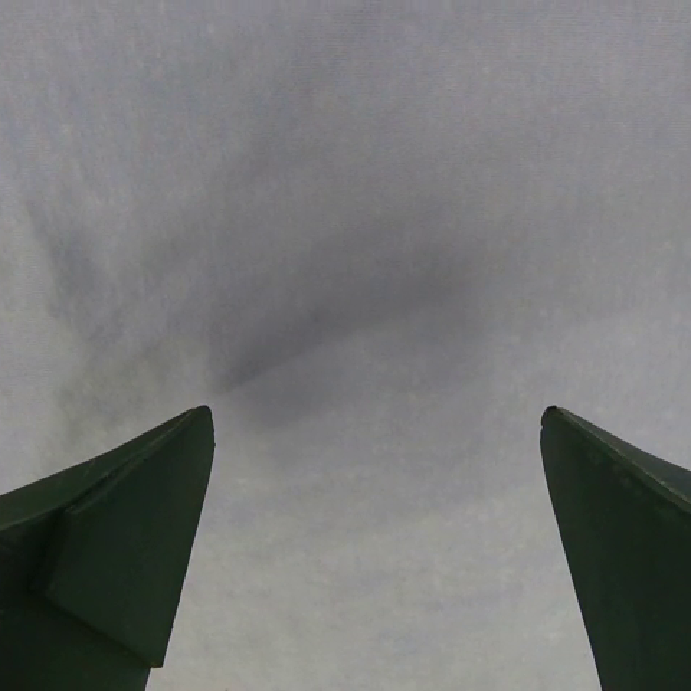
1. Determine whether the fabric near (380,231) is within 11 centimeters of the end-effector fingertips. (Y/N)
Y.
